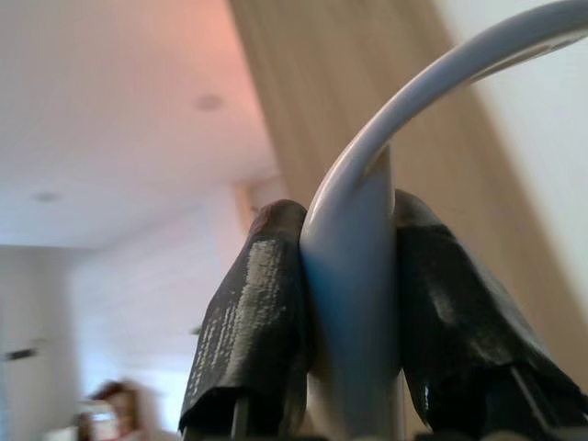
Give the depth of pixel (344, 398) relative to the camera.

approx. 7.4 centimeters

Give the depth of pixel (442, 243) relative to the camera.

approx. 6.7 centimeters

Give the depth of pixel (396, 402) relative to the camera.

approx. 7.6 centimeters

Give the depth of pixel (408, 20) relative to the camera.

approx. 80.7 centimeters

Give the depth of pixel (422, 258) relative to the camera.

approx. 6.5 centimeters

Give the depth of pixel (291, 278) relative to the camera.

approx. 6.2 centimeters

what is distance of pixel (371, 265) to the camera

approx. 6.8 centimeters

